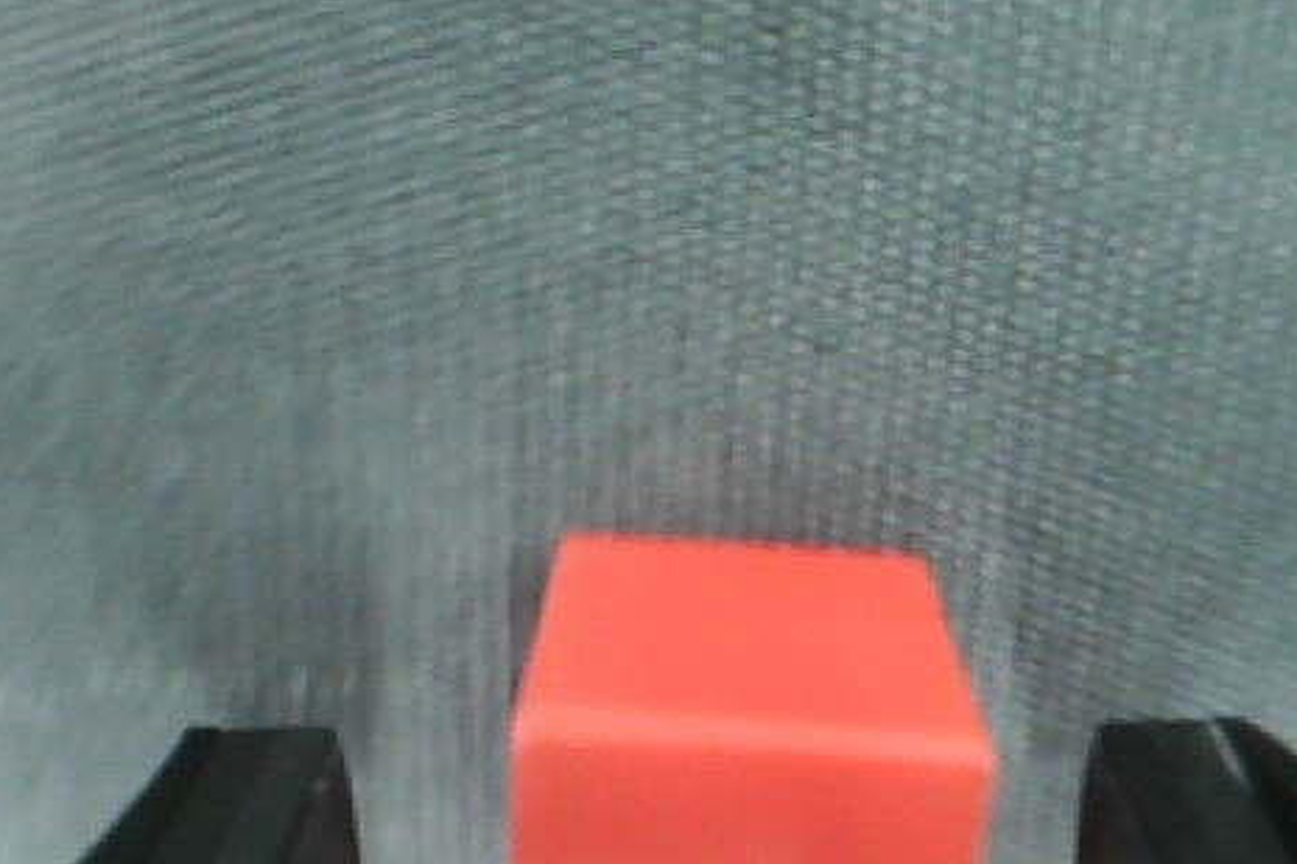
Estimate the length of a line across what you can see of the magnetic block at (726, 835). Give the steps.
Actual span ≈ 3.4 cm
Opposite edges: (511, 825), (983, 847)
Span in pixels = sqrt((983 - 511)^2 + (847 - 825)^2) = 473 px
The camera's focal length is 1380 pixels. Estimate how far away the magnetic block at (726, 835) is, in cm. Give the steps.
Depth = focal length * actual span / span in pixels = 1380 * 3.4 / 473 = 9.9 cm
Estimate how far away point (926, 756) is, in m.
0.098
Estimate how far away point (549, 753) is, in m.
0.098
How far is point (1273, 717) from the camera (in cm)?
13.2
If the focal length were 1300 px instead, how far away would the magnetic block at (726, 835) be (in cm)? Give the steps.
Depth = focal length * actual span / span in pixels = 1300 * 3.4 / 473 = 9.3 cm
